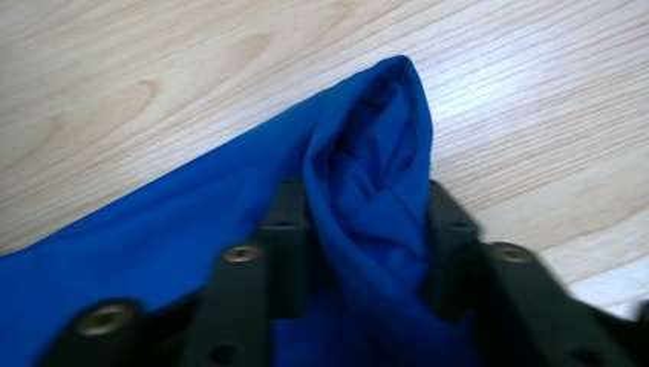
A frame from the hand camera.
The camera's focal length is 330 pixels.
which is nearer, the spot at (x=106, y=118) or the spot at (x=362, y=133) The spot at (x=362, y=133).
How far is the spot at (x=384, y=115) from me, looking through this camera? Roughly is fine. Say it as you would aloud. Ninety-nine millimetres.
I'm trying to tell which is farther from the camera, the spot at (x=155, y=138) or the spot at (x=421, y=123). The spot at (x=155, y=138).
Would the spot at (x=481, y=187) be more than 50 millimetres from the camera in this shot? Yes.
I'd like the distance from the camera to the spot at (x=101, y=210). Roughly is fine. Say it as you would aloud. One hundred twelve millimetres.
Kindly provide the distance between the spot at (x=106, y=118) and the spot at (x=155, y=138). Roughly is fine. Say it as you would aloud. Twenty-four millimetres.
The spot at (x=362, y=133) from the spot at (x=421, y=123), distance? Roughly is fine. Say it as you would aloud. Eighteen millimetres.
Estimate the distance that separates the spot at (x=101, y=210) and the spot at (x=481, y=187). Roughly is fine. Say it as you would aloud. One hundred twenty-eight millimetres.
